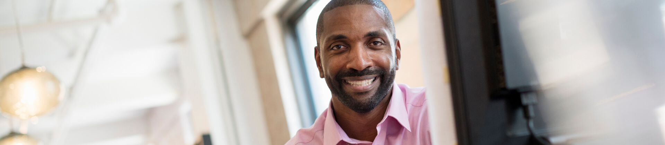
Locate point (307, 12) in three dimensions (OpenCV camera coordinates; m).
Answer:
(-0.15, -0.35, 2.39)

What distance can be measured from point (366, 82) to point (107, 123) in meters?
11.8

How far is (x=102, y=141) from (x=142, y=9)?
28.0 feet

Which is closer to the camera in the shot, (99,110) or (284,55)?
(284,55)

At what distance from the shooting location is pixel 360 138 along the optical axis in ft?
3.85

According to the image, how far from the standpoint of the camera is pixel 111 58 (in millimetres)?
5895

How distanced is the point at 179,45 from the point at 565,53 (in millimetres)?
5129

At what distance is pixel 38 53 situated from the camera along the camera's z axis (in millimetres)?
5324

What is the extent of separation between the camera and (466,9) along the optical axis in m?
0.66

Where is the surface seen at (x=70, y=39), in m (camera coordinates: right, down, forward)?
(-3.35, -0.42, 5.25)

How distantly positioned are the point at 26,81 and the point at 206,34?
148cm

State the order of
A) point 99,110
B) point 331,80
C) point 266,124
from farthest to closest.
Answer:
1. point 99,110
2. point 266,124
3. point 331,80

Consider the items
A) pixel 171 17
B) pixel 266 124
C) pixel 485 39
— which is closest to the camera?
pixel 485 39

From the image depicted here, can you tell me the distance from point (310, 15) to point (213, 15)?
1475 millimetres

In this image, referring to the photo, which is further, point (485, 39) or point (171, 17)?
point (171, 17)

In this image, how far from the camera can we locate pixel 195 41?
3711 mm

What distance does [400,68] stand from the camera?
1.61 metres

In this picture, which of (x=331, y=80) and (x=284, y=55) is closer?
(x=331, y=80)

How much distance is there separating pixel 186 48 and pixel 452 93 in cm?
455

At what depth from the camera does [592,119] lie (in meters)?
0.66

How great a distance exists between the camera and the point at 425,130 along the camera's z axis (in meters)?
1.12

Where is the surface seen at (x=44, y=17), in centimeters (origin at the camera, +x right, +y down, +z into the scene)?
(-303, -58, 432)

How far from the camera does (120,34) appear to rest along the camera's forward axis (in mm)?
4938
